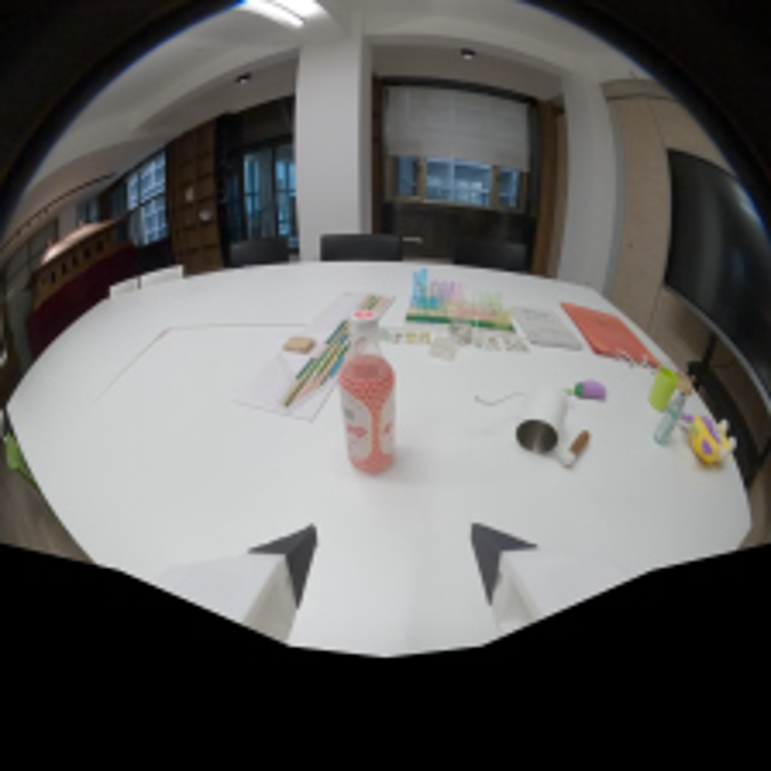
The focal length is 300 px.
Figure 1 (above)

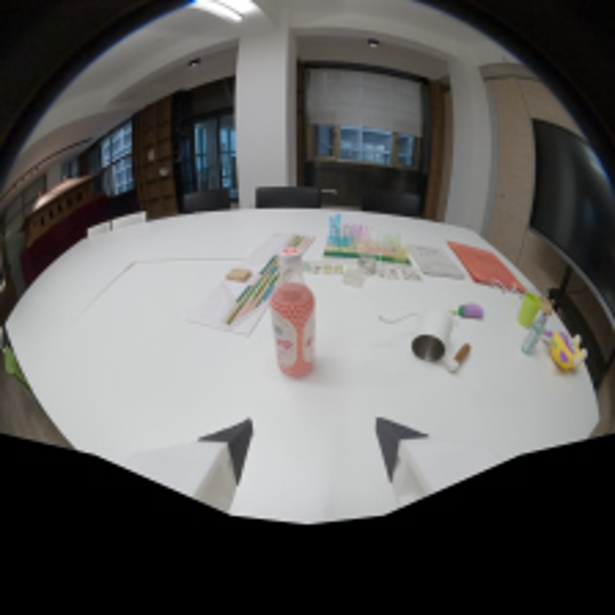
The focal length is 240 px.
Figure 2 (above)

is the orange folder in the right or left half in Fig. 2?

Right

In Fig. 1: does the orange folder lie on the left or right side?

Right

